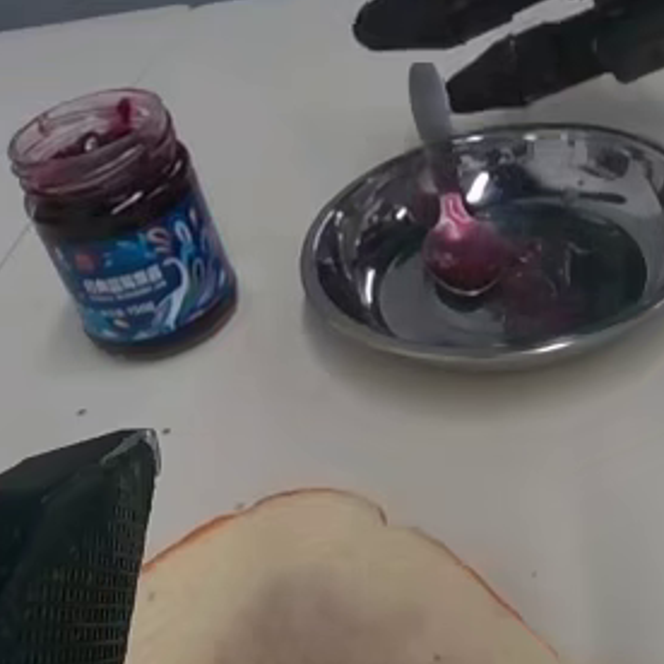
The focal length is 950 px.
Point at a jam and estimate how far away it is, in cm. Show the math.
Pixel: (104, 167)
Edge pixels: (77, 98), (170, 351)
Size in the image = √((170 − 77)² + (351 − 98)²) = 270 px
True size ≈ 9.1 cm
Distance from the camera = focal length × true size / size in the image = 950 × 9.1 / 270 = 32.0 cm
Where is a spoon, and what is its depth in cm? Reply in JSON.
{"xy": [463, 249], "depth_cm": 33.8}
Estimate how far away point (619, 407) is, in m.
0.281
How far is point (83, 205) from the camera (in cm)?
30.0
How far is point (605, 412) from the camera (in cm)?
28.0
